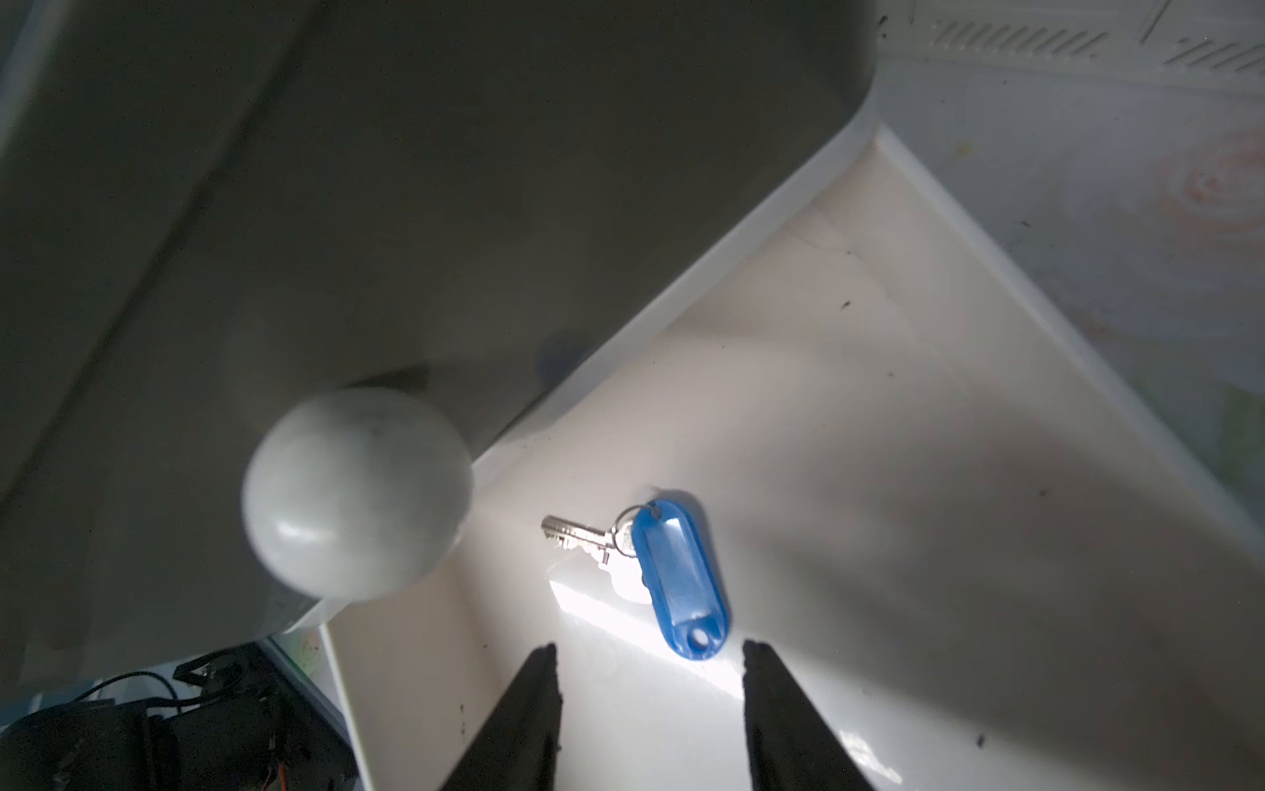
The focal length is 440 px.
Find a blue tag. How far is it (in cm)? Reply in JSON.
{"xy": [678, 578], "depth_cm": 14.4}
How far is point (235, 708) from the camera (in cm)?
31.9
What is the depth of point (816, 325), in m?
0.138
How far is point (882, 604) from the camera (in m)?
0.126
